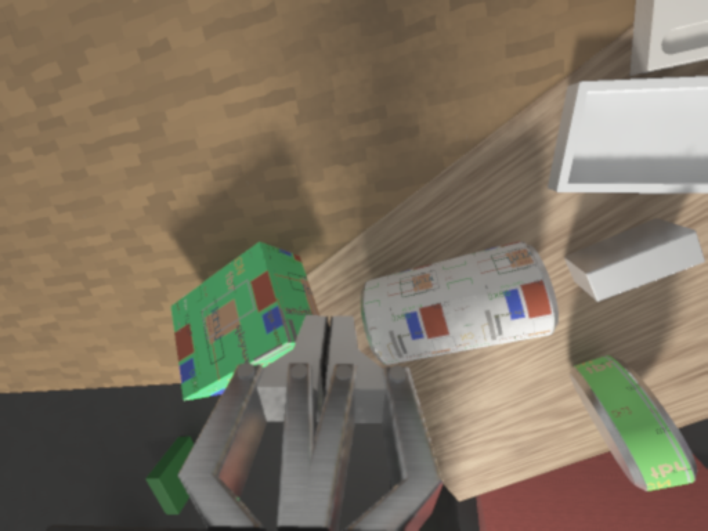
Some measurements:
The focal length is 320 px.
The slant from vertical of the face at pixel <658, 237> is 1°.
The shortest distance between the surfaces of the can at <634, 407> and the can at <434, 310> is 4.9 centimetres.
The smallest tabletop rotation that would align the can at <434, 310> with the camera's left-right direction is 20°.
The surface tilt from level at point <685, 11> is 0°.
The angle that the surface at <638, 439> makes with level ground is 33°.
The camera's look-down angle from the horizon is 67°.
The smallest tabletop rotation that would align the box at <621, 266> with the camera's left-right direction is 31°.
